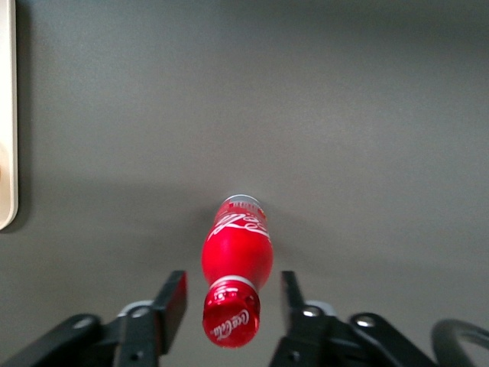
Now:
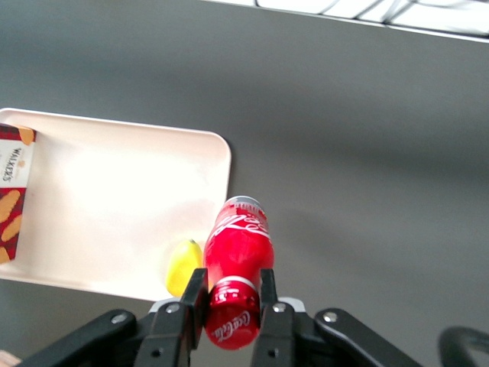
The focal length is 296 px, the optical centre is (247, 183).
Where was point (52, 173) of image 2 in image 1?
out of view
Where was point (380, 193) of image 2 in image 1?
[251, 53]
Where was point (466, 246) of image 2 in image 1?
[380, 132]
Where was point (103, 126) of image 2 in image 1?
out of view
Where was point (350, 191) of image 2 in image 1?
[206, 51]
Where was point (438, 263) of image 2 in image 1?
[341, 158]
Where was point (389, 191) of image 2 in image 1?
[265, 49]
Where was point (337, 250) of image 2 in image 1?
[192, 142]
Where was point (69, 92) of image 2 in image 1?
out of view
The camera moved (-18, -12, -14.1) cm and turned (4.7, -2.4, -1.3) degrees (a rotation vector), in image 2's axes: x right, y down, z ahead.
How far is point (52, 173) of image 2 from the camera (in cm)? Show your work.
In image 1: out of view, so can't triangulate
Depth by eye ≈ 46.2 cm
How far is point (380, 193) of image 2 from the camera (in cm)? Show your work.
In image 1: (251, 53)
Lens distortion: small
Corrected for the turn = (251, 53) rotated by (-4.7, 2.4, 1.3) degrees = (266, 81)
Shift in x = 266 − 380 = -114 px
Pixels from centre = 266 − 247 = 19 px
Depth = (focal length × move right − pixels from centre × move ahead) / shift = (296 × (-18) − 19 × (-14.1)) / (-114) = (-5328 − (-267.9)) / (-114) = -5060.1 / (-114) = 44.4 cm
